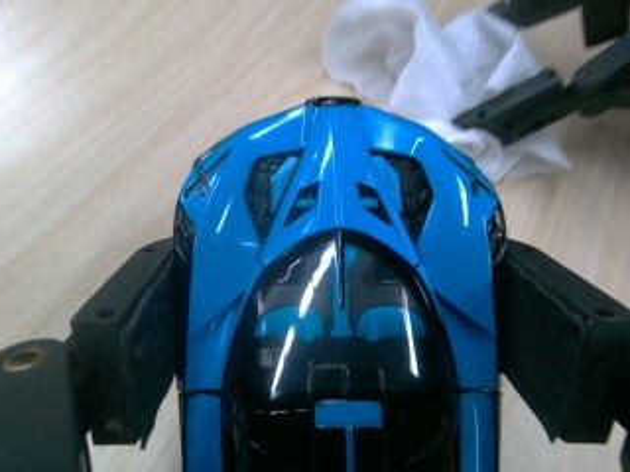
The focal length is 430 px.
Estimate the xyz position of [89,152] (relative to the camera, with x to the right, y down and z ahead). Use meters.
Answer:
(-0.091, -0.034, 0.166)

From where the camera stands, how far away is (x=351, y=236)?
76mm

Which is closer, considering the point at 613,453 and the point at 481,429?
the point at 481,429

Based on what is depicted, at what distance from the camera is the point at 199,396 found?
6.8 cm

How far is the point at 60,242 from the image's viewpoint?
14.6cm

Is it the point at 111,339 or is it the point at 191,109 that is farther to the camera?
the point at 191,109

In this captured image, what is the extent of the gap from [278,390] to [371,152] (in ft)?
0.152

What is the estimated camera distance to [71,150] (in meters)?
0.165

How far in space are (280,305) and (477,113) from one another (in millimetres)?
141

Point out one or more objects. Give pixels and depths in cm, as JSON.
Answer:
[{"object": "wipe", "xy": [426, 67], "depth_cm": 17.7}, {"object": "glossy blue toy car", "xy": [337, 295], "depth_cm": 7.2}]

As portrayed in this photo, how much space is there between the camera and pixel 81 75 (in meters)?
0.185

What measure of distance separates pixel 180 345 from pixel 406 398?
0.136 ft

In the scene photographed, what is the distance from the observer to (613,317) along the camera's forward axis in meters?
0.065

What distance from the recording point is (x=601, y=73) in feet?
0.501

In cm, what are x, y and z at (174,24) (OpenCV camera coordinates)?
(-7.1, -10.7, 21.1)

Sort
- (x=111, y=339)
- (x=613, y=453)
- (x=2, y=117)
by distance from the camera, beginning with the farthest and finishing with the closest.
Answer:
(x=2, y=117) > (x=613, y=453) > (x=111, y=339)

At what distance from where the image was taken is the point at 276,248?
0.244 ft
